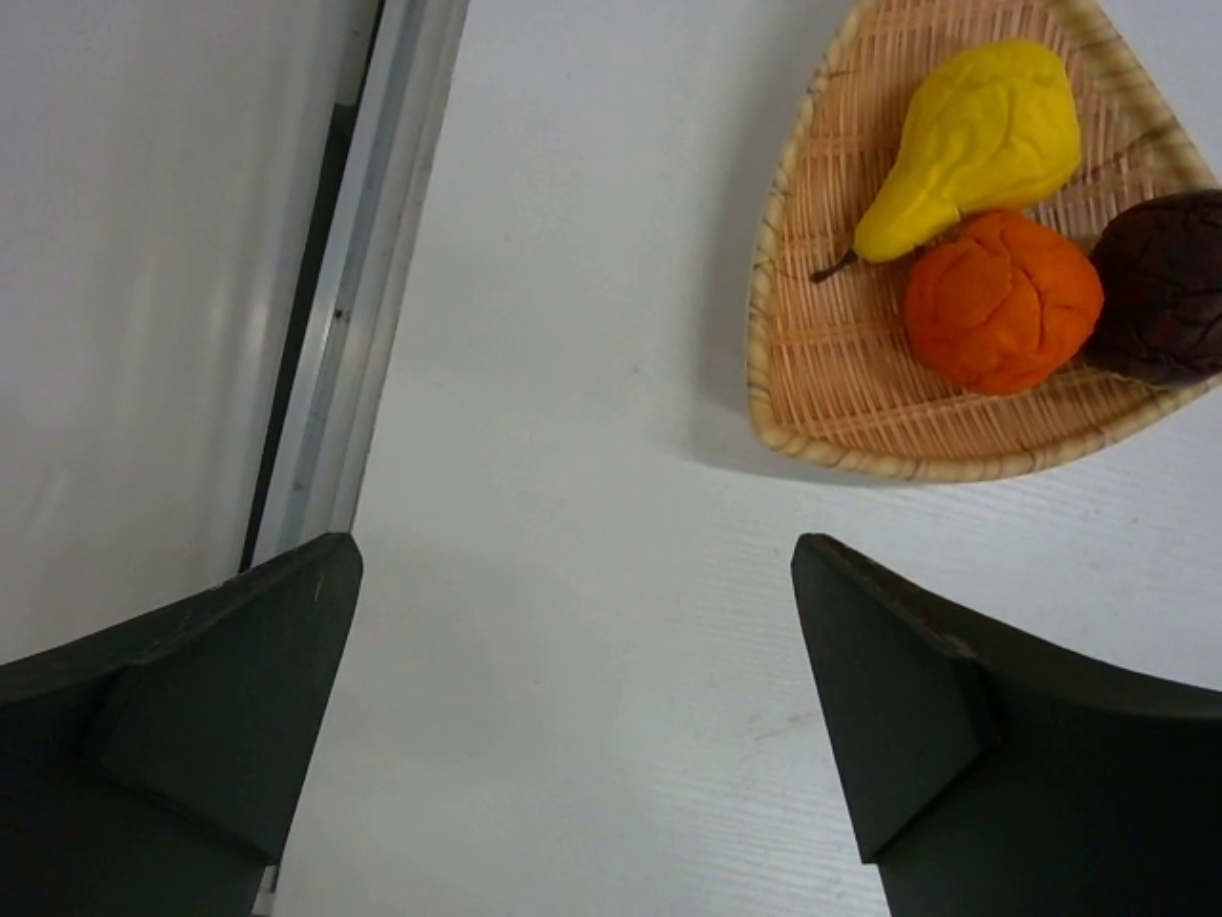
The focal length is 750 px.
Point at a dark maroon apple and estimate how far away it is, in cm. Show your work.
Position in the image: (1169, 287)
Edge pixels: (1150, 201), (1150, 383)
Apparent span = 383 − 201 = 182 px
Real span ≈ 6.7 cm
Distance from the camera = focal length × real span / apparent span = 750 × 6.7 / 182 = 27.6 cm
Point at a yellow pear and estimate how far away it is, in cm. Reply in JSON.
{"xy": [974, 144], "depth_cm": 26.8}
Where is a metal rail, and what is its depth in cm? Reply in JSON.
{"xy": [354, 287], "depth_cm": 32.5}
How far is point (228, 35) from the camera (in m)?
0.309
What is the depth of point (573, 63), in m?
0.317
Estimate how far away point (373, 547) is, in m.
0.309
